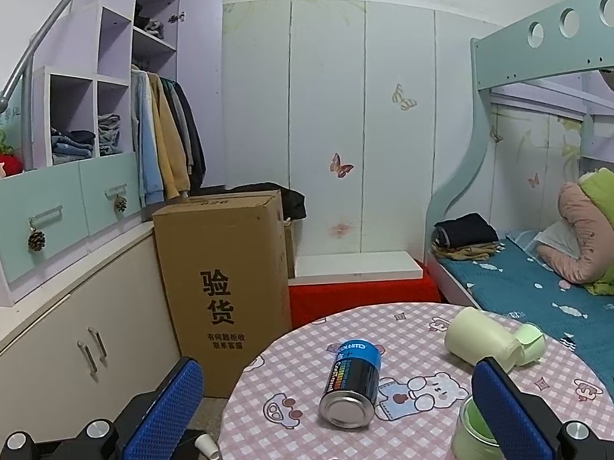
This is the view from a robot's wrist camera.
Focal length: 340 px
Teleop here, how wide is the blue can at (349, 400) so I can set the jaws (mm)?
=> 60 mm
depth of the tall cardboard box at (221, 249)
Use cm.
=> 112.9 cm
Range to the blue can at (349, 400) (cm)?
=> 36.1 cm
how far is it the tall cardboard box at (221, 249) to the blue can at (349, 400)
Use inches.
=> 35.3 in
